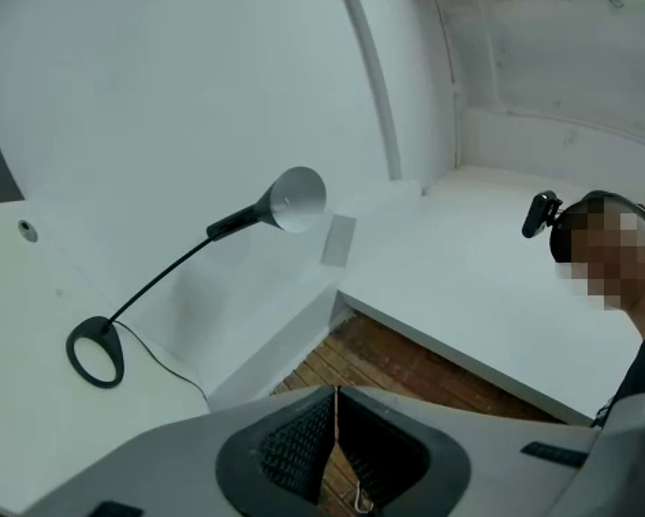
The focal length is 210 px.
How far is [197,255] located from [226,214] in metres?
0.151

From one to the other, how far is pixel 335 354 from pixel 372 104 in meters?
1.103

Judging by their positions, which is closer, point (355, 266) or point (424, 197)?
point (355, 266)

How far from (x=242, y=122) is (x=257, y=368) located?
79.3cm

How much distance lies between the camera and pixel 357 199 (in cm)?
94.5

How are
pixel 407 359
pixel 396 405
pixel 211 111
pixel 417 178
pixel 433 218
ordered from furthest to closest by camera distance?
pixel 417 178, pixel 433 218, pixel 407 359, pixel 211 111, pixel 396 405

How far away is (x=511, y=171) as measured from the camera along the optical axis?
1154 millimetres

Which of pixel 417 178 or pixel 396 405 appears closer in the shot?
pixel 396 405

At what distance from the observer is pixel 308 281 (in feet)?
2.708

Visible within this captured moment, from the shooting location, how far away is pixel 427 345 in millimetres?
549

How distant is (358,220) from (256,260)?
40.6cm

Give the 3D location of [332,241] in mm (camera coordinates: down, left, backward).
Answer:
(-72, -42, -866)

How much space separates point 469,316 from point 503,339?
12.1 cm

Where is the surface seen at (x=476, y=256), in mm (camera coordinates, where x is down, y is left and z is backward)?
(-22, -595, -687)

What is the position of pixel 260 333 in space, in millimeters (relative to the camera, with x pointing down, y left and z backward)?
(257, 221, -676)

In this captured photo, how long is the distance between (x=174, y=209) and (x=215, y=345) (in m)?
0.473

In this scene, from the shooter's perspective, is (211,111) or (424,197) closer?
(211,111)

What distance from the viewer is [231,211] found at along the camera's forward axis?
616 millimetres

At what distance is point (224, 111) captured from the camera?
1.696ft

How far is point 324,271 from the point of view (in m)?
0.843

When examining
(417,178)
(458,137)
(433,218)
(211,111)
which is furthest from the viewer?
(458,137)

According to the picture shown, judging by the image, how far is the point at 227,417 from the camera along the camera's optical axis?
63 mm

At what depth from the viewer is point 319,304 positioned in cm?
75.3
